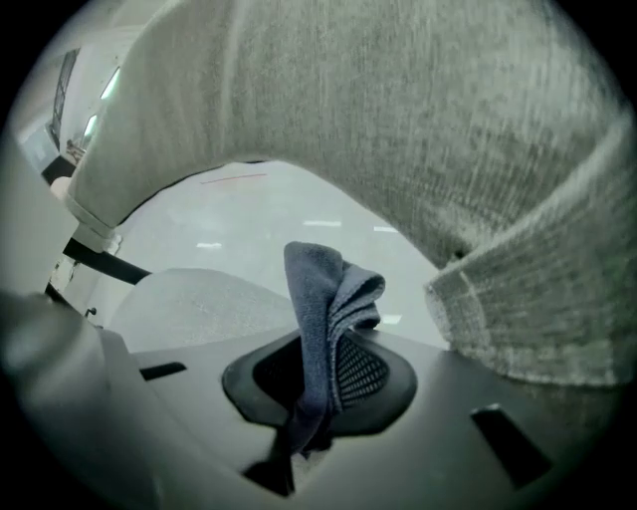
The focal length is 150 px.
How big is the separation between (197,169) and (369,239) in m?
0.762

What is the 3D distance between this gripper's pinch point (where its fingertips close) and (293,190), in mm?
1123

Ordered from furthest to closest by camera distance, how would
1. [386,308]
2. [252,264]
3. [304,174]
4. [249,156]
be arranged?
[304,174], [252,264], [386,308], [249,156]

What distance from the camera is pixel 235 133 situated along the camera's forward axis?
0.099m

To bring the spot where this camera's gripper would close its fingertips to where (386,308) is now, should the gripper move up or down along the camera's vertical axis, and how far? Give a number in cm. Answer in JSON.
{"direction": "down", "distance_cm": 18.9}

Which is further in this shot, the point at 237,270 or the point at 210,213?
the point at 210,213

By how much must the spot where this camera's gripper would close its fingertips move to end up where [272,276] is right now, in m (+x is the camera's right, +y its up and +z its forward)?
(-0.233, -0.070, 0.567)

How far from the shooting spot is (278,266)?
0.703m

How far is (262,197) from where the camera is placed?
1057mm

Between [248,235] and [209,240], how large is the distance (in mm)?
292

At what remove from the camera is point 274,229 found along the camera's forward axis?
0.850 m

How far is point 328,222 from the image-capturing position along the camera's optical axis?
86.7cm

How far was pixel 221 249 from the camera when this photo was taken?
78.0 centimetres

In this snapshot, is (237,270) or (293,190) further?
(293,190)

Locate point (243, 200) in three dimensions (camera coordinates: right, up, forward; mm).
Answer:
(-624, 387, 1052)

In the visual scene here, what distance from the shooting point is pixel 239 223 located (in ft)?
2.950

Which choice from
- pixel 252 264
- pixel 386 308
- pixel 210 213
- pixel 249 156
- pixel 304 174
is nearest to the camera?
pixel 249 156

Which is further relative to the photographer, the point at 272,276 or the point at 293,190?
the point at 293,190

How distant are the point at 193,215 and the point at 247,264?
32.81 inches

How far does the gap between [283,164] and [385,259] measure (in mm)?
1357

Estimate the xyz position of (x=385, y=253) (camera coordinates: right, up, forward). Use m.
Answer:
(0.318, -0.017, 0.729)

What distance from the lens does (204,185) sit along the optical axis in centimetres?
129.7

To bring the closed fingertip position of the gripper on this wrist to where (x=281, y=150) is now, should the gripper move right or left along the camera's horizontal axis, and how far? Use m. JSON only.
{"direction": "left", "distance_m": 0.024}

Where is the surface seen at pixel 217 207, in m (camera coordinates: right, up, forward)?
(-0.853, 0.343, 1.032)

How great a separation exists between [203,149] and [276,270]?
61.6cm

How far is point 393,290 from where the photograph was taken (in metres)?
0.616

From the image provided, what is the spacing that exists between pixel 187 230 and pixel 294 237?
888mm
